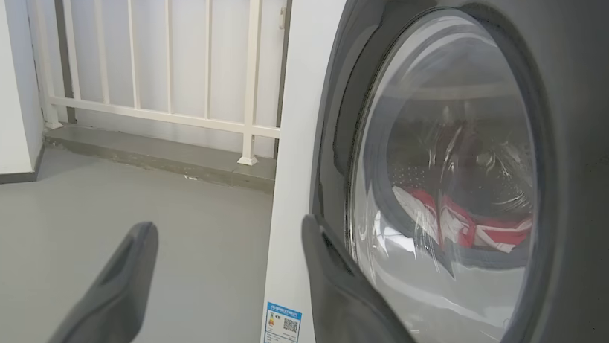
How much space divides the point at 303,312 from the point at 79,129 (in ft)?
4.94

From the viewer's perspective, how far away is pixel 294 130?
1.686ft

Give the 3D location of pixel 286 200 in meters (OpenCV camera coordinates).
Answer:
(-0.029, 0.044, 0.554)

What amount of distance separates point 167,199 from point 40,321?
0.59 meters

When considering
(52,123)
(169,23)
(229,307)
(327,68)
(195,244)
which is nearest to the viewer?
(327,68)

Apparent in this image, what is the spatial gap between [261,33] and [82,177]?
86.8 centimetres

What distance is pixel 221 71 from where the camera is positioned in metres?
1.29

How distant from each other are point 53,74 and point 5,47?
392mm

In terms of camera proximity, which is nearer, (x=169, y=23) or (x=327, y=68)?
(x=327, y=68)

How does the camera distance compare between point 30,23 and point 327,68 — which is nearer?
point 327,68

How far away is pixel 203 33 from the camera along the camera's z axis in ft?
4.06

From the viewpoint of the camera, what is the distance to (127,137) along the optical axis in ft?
5.09

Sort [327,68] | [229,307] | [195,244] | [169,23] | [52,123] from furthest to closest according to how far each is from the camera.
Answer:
[52,123] > [169,23] > [195,244] > [229,307] > [327,68]

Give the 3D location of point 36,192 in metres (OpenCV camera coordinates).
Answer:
(-0.939, 0.077, 1.130)

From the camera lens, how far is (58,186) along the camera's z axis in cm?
119.1

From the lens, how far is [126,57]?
1356 mm

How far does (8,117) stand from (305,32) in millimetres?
1290

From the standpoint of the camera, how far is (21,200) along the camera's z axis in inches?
42.24

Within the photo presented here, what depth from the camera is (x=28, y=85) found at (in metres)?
1.27

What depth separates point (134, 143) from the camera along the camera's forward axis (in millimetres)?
1497

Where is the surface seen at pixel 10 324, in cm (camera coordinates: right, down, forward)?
(-58.0, 30.8, 62.8)

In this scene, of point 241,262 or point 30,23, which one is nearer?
point 241,262

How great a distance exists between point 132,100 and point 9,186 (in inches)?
22.53
